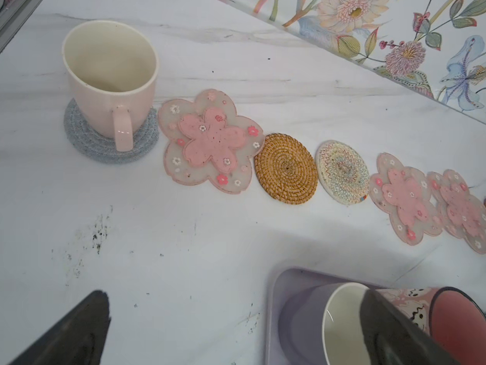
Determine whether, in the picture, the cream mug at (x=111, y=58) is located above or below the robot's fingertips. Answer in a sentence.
In the picture, the cream mug at (x=111, y=58) is above the robot's fingertips.
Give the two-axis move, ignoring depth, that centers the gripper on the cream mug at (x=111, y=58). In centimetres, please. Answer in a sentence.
The in-plane displacement between the gripper axis and the cream mug at (x=111, y=58) amounts to 12.7 centimeters left and 5.2 centimeters up.
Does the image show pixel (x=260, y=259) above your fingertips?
Yes.
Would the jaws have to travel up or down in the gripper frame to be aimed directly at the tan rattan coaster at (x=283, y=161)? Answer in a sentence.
In the gripper's own frame, pointing straight at the tan rattan coaster at (x=283, y=161) requires the gripper to move down.
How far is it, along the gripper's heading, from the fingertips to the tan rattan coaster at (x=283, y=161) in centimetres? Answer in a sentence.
In the gripper's forward direction, the gap from the tips to the tan rattan coaster at (x=283, y=161) measures 28.7 centimeters.
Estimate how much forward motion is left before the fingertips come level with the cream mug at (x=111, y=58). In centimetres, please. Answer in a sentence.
Moving straight along its axis, the tool tip reaches the level of the cream mug at (x=111, y=58) after 23.0 centimeters.
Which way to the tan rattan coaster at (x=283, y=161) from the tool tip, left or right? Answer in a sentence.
In this image, the tan rattan coaster at (x=283, y=161) sits on the gripper's right.
